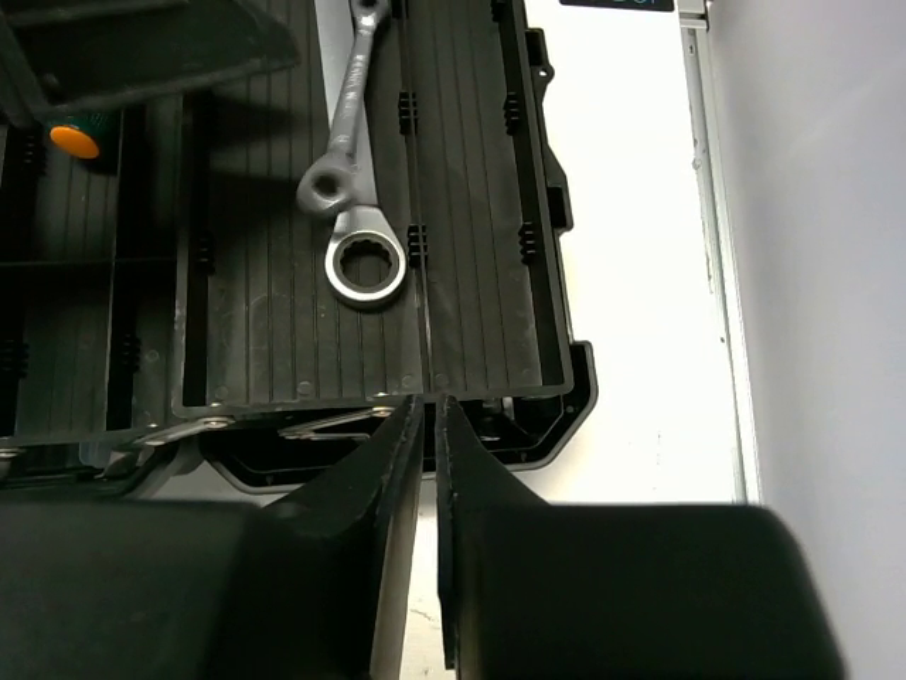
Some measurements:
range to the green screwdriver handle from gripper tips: 260 mm.
